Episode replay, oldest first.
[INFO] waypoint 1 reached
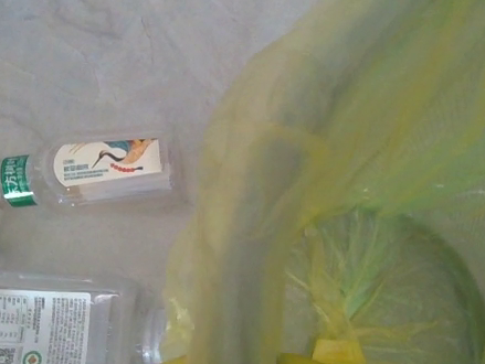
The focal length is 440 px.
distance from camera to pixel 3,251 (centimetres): 34.9
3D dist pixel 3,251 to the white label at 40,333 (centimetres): 9.6
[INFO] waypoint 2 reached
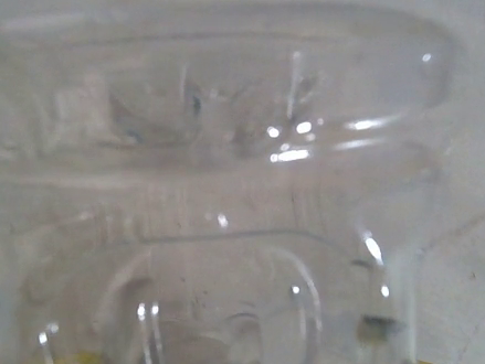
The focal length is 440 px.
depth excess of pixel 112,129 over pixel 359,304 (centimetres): 3.3
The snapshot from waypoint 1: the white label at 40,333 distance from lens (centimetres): 28.8
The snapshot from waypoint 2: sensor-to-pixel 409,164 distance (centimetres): 18.6
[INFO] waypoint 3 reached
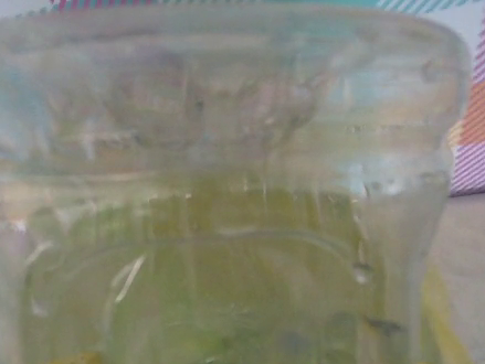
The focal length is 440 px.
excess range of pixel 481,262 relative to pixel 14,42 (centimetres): 8.0
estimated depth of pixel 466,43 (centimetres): 39.9
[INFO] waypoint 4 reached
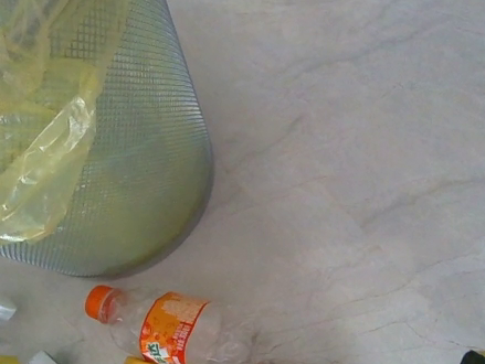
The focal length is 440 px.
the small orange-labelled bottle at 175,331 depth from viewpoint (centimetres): 31.5
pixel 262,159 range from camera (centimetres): 42.8
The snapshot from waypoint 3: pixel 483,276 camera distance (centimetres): 47.8
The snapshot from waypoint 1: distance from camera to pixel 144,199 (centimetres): 36.7
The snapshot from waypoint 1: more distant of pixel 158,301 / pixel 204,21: pixel 204,21
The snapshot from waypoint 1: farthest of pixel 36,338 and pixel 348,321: pixel 348,321
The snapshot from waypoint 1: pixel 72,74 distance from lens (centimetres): 39.2
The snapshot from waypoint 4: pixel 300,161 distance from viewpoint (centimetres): 42.0
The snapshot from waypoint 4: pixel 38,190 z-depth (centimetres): 19.1
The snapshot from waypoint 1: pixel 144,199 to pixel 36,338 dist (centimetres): 13.6
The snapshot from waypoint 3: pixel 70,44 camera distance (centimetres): 41.1
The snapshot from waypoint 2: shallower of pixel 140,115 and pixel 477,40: pixel 477,40
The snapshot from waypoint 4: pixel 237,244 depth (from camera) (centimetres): 39.5
